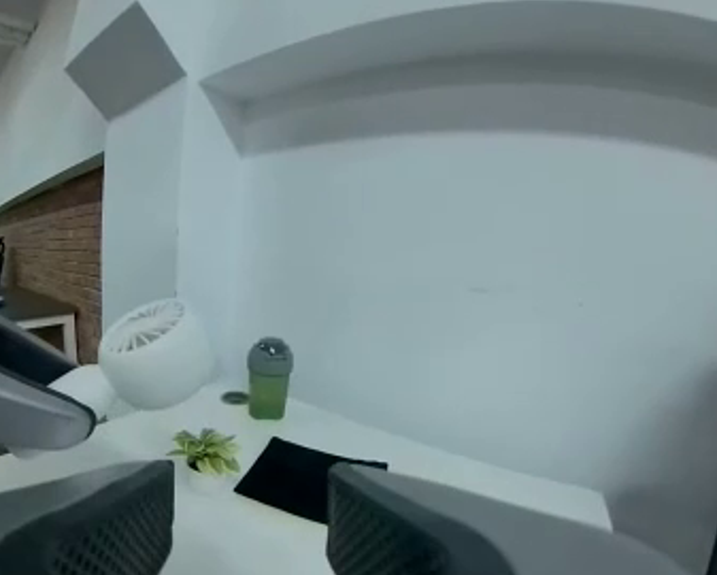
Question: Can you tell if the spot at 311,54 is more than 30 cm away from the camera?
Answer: yes

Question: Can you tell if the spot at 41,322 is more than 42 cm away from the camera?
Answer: yes

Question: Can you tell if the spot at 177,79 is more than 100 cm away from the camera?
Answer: no

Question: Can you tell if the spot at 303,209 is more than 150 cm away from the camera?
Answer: no

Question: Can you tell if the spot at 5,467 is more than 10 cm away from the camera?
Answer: yes

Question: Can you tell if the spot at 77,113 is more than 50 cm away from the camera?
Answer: yes

